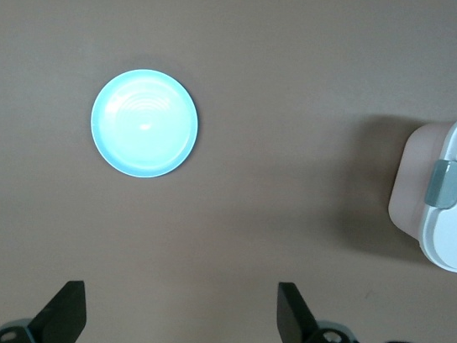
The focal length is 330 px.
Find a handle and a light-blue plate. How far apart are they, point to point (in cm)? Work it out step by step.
Handle: at (444, 201), depth: about 43.6 cm
Light-blue plate: at (144, 124), depth: about 57.1 cm
Gap across the image: about 44.8 cm
Depth gap = 57.1 - 43.6 = 13.5 cm
Straight-line distance = sqrt(gap across the image^2 + depth gap^2) = sqrt(44.8^2 + 13.5^2) = 46.8 cm
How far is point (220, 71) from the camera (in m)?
0.56
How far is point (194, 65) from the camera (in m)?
0.56
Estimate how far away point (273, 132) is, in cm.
58.0
